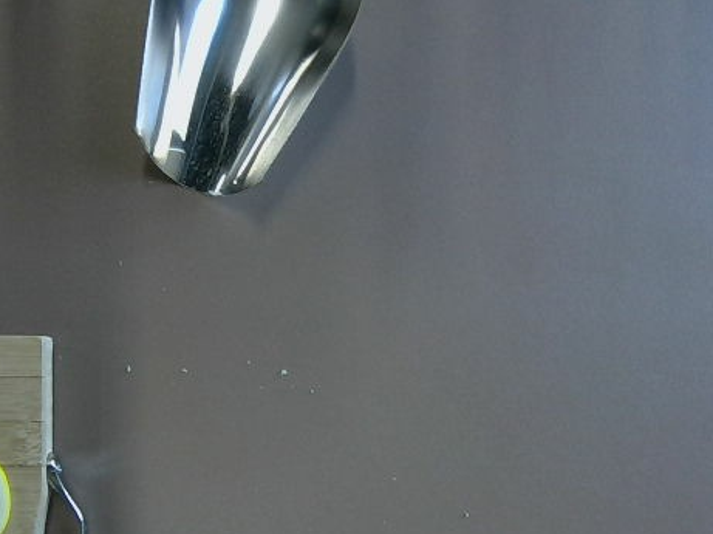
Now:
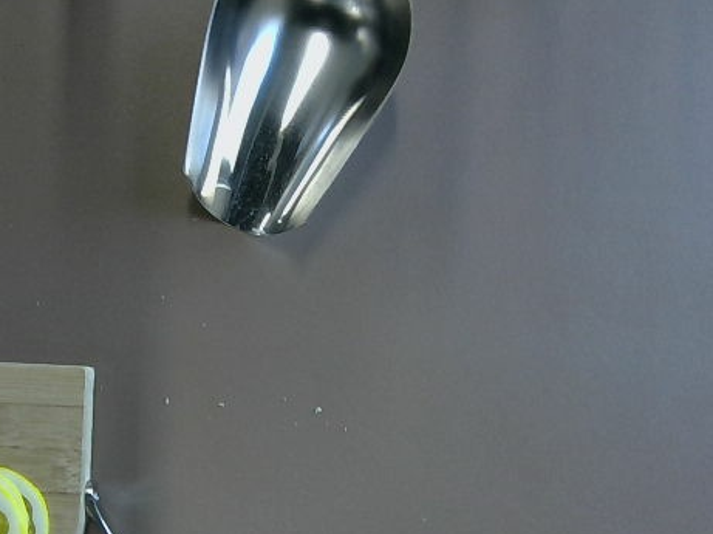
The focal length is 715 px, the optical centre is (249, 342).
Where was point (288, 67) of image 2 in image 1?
[239, 22]
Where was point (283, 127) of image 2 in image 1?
[237, 85]
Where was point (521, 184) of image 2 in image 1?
[482, 137]
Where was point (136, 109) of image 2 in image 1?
[86, 69]
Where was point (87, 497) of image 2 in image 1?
[49, 469]
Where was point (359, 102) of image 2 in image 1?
[313, 56]
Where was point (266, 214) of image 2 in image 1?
[222, 175]
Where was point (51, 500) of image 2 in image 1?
[12, 473]
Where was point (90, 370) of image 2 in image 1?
[48, 340]
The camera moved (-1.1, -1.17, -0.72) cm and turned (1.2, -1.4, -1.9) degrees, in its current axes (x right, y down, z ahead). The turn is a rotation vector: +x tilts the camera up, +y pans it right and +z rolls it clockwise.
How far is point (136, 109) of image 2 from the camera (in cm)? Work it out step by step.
Match in image 1: (86, 69)
Lens distortion: small
Without the rotation = (86, 69) rotated by (-1.2, 1.4, 1.9) degrees = (114, 82)
Shift in y = 82 - 109 = -27 px
Pixels from centre = 82 - 342 = -260 px
Depth = (focal length * move down - pixels from centre * move ahead) / shift = (715 * (-1.17) - (-260) * (-0.72)) / (-27) = (-836.55 - 187.2) / (-27) = -1023.75 / (-27) = 37.9 cm
